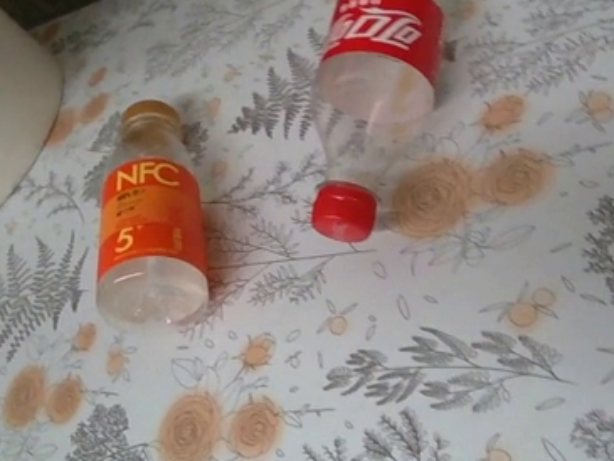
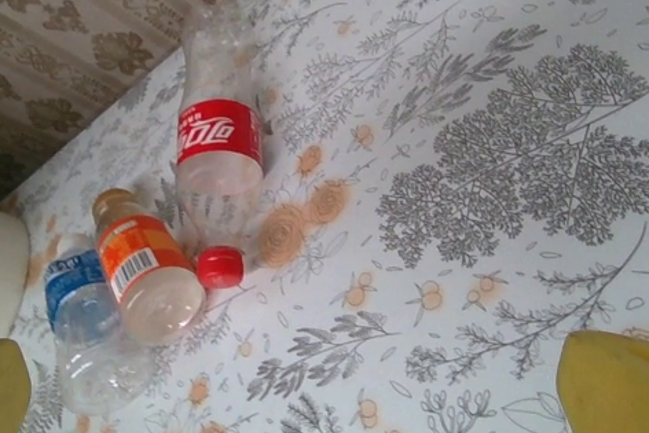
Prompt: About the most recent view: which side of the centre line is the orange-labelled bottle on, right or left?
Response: left

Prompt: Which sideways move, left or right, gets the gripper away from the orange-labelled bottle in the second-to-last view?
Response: right

